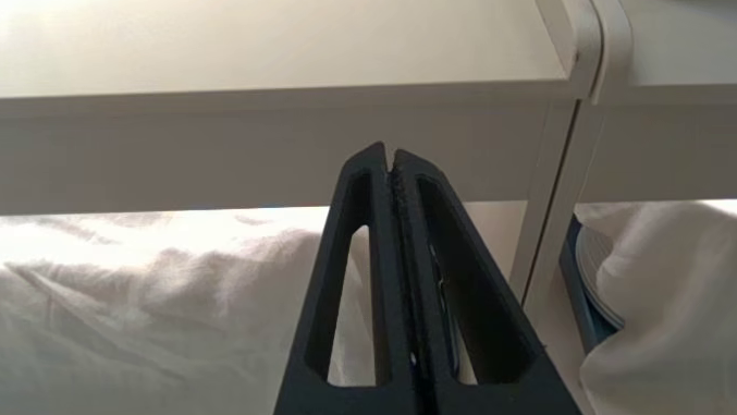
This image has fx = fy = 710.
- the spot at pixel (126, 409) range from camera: 0.757 meters.
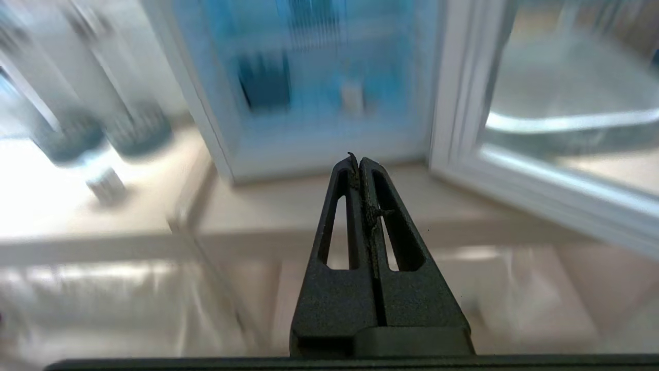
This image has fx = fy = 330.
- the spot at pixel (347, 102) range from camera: 0.593 meters.
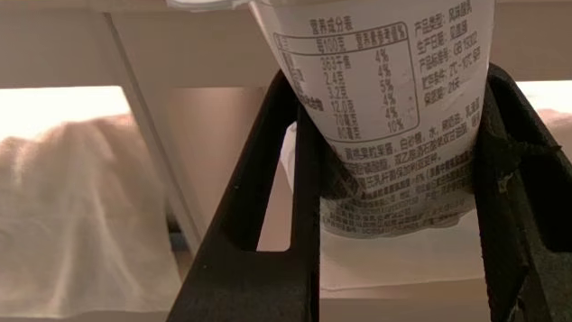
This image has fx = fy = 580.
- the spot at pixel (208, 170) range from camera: 0.703 meters.
